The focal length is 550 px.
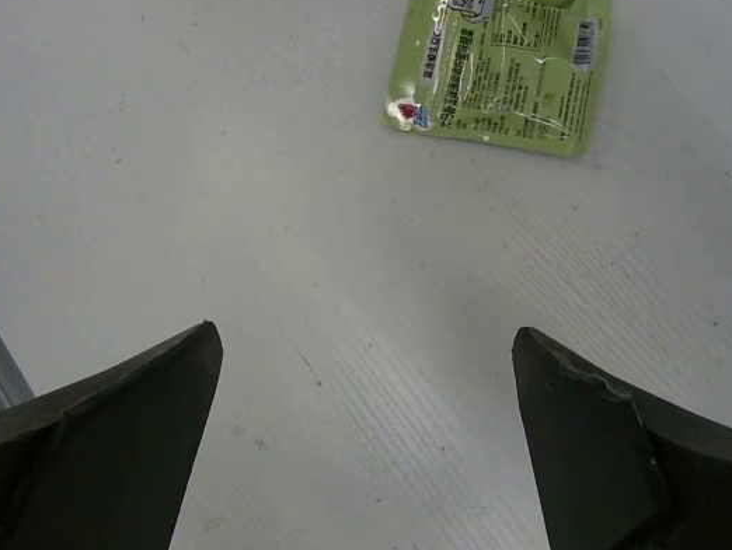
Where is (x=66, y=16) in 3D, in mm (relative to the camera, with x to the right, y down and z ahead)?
(-193, -167, 361)

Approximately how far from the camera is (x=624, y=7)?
26.2cm

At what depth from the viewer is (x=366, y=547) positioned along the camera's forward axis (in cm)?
27.9

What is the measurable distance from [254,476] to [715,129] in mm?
289

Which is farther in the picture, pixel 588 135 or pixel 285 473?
pixel 285 473

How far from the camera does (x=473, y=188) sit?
0.277m

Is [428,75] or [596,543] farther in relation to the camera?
[428,75]

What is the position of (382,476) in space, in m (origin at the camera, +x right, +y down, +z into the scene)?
(0.008, 0.103, 0.279)

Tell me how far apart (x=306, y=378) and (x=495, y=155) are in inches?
6.00

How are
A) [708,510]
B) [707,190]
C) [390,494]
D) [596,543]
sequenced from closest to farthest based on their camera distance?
[708,510], [596,543], [707,190], [390,494]

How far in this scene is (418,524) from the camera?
0.893 ft

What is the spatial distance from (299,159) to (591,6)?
0.163m

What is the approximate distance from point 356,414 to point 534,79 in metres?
0.190

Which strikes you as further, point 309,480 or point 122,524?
point 309,480

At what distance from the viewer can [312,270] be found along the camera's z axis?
29.9cm

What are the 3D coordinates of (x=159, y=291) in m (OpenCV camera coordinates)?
(-0.121, 0.009, 0.325)

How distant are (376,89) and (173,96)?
127 mm

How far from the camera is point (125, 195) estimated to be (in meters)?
0.337

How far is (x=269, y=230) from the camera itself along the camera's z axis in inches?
12.12

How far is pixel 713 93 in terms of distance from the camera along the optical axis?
24.8 centimetres

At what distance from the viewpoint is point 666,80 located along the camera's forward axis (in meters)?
0.254

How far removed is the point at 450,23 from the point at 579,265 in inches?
5.38

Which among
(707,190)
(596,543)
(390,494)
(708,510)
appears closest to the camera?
(708,510)
